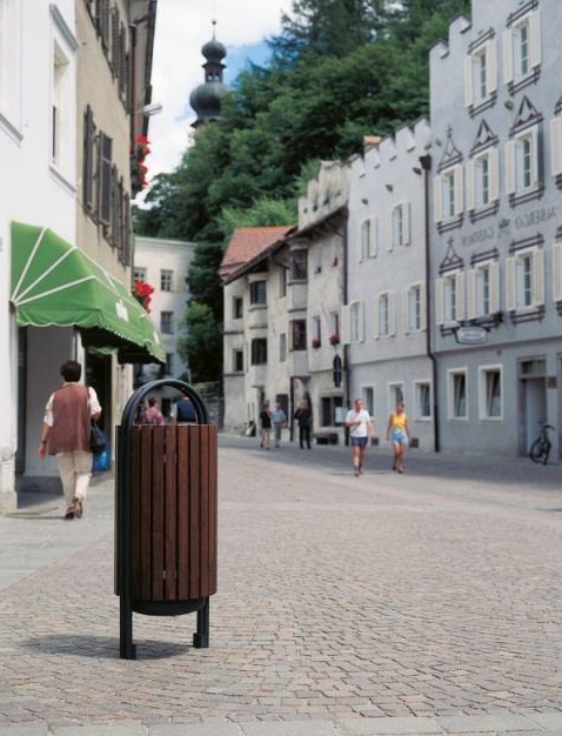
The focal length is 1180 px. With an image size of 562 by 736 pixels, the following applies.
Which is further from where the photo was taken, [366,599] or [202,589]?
[366,599]

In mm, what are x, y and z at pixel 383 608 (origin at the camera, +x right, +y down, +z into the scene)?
(647, 1512, 7409)

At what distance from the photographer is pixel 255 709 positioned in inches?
188

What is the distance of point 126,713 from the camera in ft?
15.4

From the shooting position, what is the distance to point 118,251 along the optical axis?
25.3m

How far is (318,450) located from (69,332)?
85.0 ft

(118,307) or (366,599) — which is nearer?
(366,599)

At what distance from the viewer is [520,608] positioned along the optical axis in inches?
291

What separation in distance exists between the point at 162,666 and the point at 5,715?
1.14 m

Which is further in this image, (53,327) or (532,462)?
(532,462)

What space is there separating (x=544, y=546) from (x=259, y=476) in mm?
13299

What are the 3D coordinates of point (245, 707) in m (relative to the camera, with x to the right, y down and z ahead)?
(-0.15, 1.39, 4.81)

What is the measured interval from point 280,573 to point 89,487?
11.4 metres

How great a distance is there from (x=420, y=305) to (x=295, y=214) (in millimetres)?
31241

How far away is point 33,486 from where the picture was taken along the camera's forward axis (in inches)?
692

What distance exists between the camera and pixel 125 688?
5146mm

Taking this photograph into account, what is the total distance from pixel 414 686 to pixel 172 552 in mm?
1394

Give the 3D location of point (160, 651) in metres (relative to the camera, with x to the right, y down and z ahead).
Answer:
(-0.61, 1.45, 6.00)

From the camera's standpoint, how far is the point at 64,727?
4455 mm

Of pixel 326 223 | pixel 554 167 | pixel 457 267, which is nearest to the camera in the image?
pixel 554 167

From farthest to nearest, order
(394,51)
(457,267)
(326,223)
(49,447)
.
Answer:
1. (394,51)
2. (326,223)
3. (457,267)
4. (49,447)

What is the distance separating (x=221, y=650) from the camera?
6041 mm

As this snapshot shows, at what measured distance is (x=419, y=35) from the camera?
67.7 m
